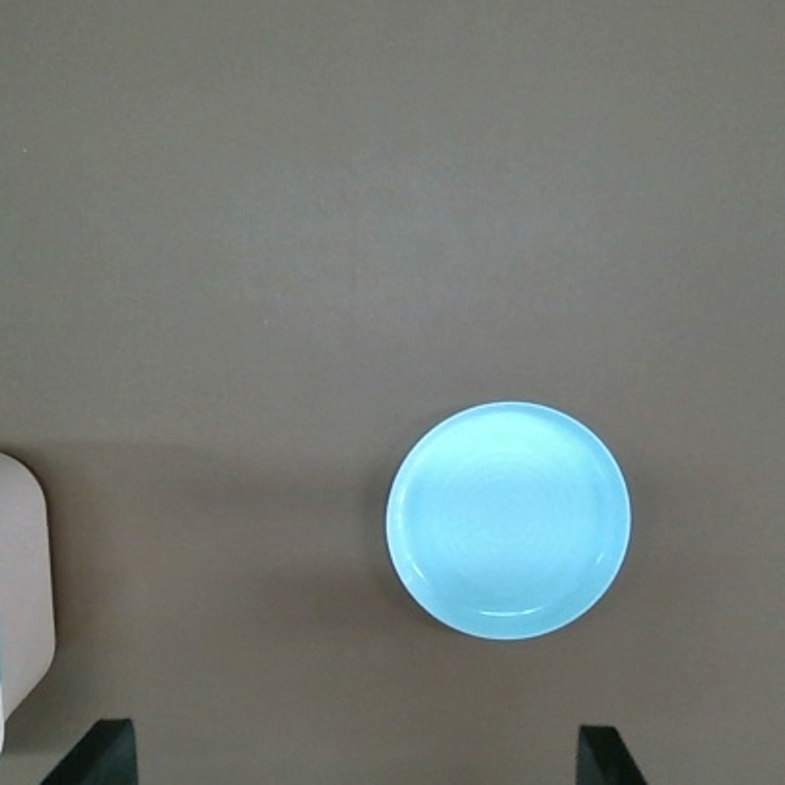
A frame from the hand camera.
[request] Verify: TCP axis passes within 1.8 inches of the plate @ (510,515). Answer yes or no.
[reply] no
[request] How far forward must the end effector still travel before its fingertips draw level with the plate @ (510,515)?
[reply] The axial distance from the jaws to the plate @ (510,515) is 41.6 centimeters.
